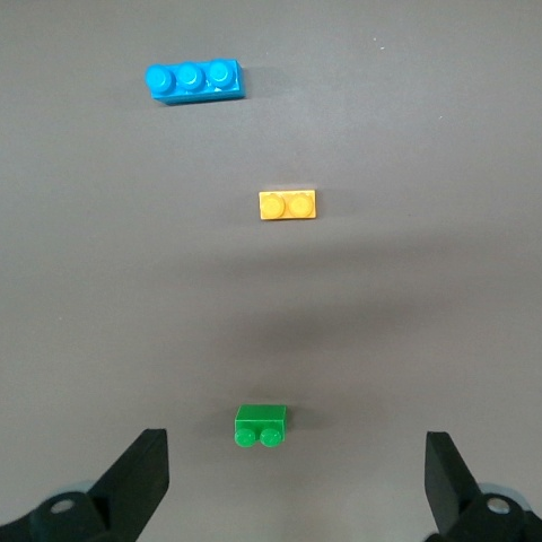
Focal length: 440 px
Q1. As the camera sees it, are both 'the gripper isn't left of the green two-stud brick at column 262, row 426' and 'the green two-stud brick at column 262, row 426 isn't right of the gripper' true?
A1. Yes.

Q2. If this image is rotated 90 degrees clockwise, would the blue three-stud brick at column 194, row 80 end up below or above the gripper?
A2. Above.

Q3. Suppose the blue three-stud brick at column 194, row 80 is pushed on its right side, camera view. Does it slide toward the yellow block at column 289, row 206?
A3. No.

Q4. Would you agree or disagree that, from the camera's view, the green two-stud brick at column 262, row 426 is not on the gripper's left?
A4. Disagree.

